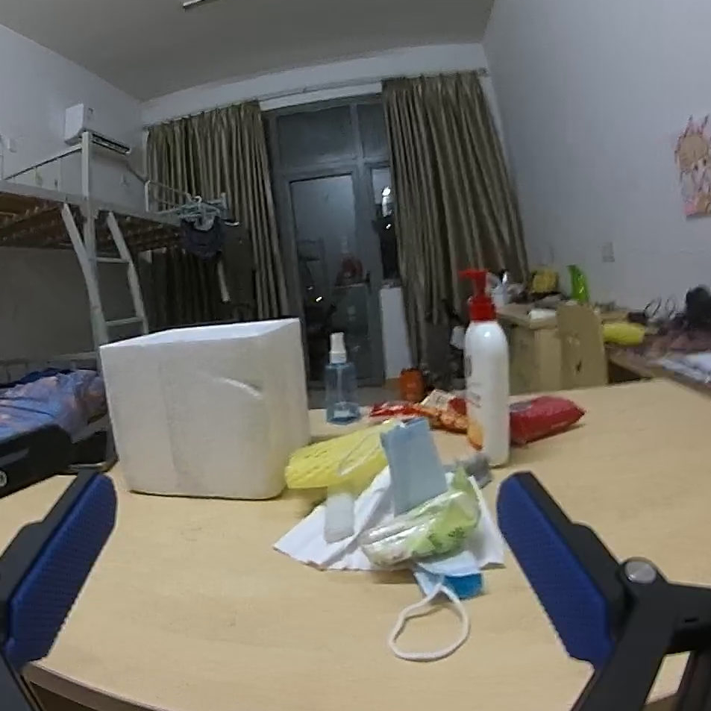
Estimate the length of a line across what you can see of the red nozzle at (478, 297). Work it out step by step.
Real size ≈ 5.3 cm
Opposite edges: (473, 268), (483, 320)
Size in pixels = √((483 - 473)² + (320 - 268)²) = 53 px
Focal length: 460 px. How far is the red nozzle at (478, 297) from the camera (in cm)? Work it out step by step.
Distance from the camera = focal length × real size / size in pixels = 460 × 5.3 / 53 = 46.0 cm
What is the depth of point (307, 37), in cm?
330.3
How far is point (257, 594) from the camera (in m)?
0.273
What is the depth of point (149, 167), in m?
4.138
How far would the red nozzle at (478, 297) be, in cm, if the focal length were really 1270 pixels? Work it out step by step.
Distance from the camera = focal length × real size / size in pixels = 1270 × 5.3 / 53 = 127.0 cm
